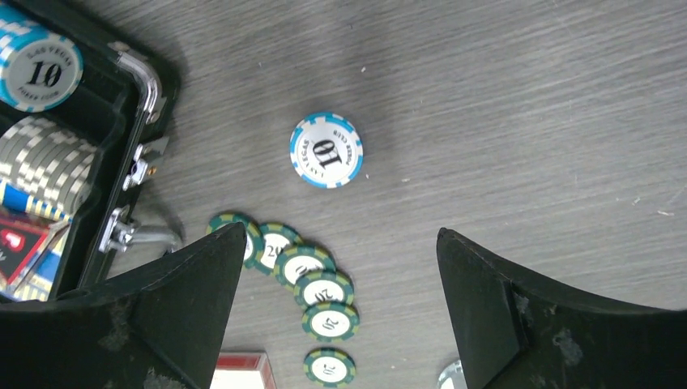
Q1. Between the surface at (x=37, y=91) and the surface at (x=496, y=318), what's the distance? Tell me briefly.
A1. That's roughly 8.5 in.

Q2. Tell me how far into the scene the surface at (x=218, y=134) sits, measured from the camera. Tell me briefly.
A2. 7.8 in, roughly.

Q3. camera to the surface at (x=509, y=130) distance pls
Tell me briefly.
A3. Depth: 7.2 in.

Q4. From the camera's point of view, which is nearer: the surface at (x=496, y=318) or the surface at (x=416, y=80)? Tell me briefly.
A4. The surface at (x=496, y=318) is nearer.

